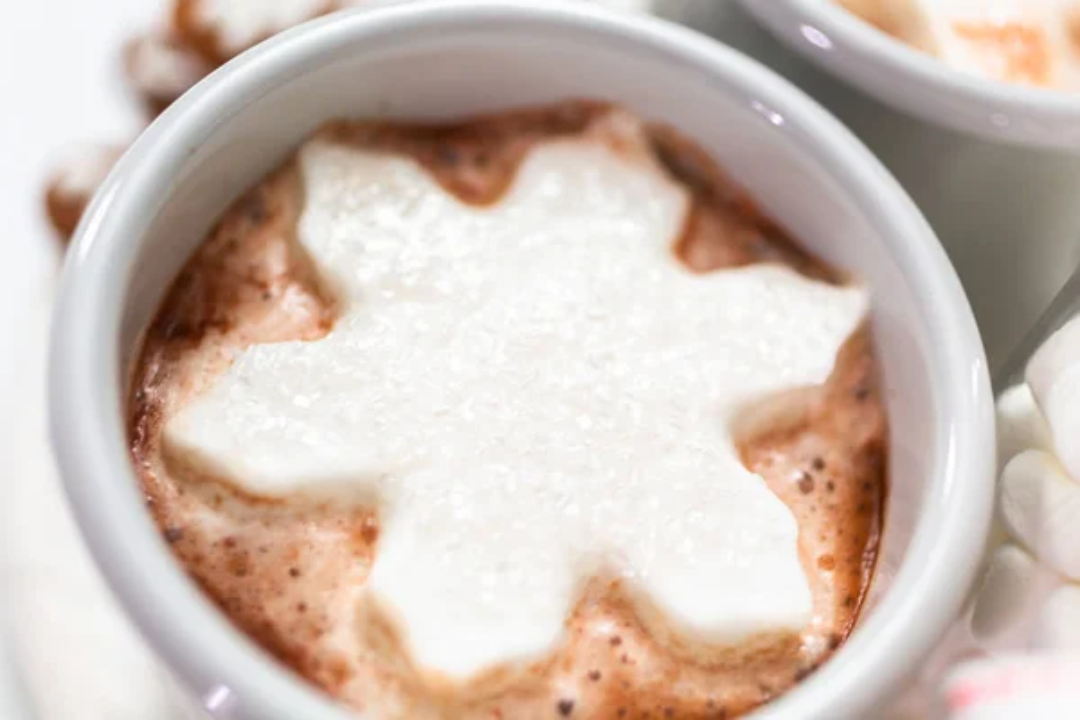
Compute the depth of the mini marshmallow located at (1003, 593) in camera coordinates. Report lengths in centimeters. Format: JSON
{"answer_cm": 20}

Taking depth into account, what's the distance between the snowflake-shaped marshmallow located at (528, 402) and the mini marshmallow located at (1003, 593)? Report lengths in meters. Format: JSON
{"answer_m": 0.05}

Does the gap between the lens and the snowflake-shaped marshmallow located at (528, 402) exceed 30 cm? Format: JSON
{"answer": false}

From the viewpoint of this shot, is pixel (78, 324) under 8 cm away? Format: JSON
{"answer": false}

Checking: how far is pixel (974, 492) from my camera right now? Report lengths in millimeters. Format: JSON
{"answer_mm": 177}

